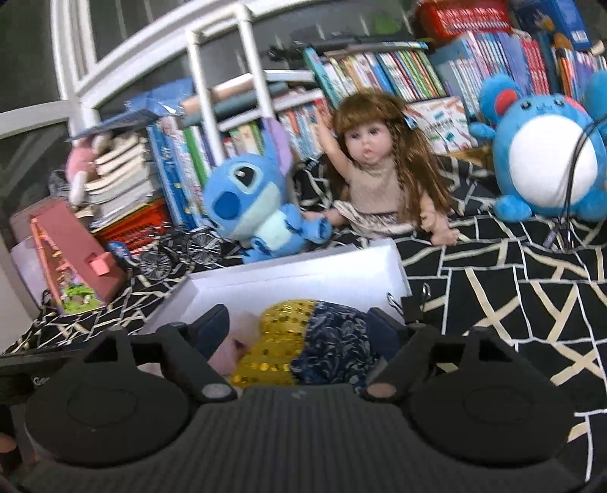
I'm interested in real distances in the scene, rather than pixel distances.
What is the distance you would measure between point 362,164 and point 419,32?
1.501ft

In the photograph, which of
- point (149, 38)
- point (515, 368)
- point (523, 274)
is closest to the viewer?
point (515, 368)

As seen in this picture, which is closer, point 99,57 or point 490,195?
point 490,195

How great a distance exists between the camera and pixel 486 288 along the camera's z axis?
25.0cm

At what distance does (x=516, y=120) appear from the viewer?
11.72 inches

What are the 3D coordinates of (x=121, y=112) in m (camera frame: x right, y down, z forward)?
(-0.565, -0.415, 0.695)

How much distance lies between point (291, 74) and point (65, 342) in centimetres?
65.8

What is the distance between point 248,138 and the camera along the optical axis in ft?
1.676

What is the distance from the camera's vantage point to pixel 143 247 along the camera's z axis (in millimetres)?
563

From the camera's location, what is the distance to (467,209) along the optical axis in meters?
0.393

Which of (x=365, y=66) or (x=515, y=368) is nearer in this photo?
(x=515, y=368)

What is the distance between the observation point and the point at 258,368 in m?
0.208

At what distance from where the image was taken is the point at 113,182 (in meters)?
0.504

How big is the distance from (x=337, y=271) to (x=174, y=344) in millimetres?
289

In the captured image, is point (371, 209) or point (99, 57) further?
point (99, 57)

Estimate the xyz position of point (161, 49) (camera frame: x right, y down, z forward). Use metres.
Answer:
(-0.383, -0.537, 0.577)

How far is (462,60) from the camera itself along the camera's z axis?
393 millimetres

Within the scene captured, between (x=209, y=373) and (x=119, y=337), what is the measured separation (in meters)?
0.039

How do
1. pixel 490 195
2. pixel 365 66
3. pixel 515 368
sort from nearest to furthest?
pixel 515 368 → pixel 490 195 → pixel 365 66

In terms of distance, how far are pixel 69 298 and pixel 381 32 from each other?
1.041 meters

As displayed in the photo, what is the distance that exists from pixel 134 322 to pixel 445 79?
0.714m

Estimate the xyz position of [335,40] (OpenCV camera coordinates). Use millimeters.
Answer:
(69, -401, 452)

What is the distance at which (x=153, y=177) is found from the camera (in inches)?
19.91
